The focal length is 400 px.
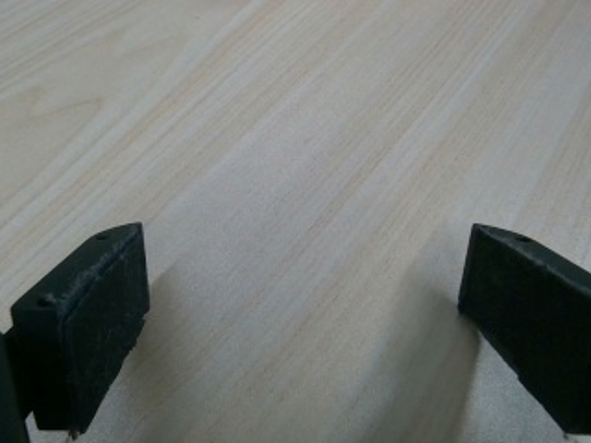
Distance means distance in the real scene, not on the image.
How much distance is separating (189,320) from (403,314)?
55 mm

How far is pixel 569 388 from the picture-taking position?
2.70 inches

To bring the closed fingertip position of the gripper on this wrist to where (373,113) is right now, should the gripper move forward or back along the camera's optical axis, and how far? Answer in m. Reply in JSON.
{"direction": "forward", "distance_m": 0.022}

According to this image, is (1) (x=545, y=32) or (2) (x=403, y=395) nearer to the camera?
(2) (x=403, y=395)

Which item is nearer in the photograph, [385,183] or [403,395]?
[403,395]

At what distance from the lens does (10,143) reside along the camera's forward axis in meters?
0.12

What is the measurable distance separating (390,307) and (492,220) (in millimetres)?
42

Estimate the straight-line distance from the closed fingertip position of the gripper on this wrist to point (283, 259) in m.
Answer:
0.008

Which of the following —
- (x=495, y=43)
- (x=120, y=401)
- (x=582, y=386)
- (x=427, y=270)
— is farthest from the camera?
(x=495, y=43)

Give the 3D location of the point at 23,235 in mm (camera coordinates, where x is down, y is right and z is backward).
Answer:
(4, -77, -108)

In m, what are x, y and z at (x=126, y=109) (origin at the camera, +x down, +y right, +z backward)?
(-0.038, -0.057, -0.131)

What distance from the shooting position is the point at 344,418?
0.303ft

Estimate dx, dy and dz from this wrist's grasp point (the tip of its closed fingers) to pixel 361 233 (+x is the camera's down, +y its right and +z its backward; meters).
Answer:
(-0.004, 0.016, -0.001)

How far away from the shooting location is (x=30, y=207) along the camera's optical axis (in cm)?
11.2

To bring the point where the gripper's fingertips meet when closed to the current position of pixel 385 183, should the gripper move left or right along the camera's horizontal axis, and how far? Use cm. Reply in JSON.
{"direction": "right", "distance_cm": 2.5}

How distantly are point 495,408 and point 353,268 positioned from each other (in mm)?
46

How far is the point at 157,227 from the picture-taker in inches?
4.39

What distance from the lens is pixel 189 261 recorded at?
0.11m

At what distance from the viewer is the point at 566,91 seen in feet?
0.48

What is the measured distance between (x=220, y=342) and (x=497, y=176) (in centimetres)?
9.6

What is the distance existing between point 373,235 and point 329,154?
3.0 cm

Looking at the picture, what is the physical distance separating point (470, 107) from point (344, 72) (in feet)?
0.14

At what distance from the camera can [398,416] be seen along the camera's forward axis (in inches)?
3.68

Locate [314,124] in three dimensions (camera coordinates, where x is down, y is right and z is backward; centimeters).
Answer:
(-3.2, 0.6, -13.2)

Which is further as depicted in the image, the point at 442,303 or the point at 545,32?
the point at 545,32

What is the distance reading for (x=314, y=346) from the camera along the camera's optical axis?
0.10 m

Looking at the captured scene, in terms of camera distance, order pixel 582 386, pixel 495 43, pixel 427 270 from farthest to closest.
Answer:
pixel 495 43 → pixel 427 270 → pixel 582 386
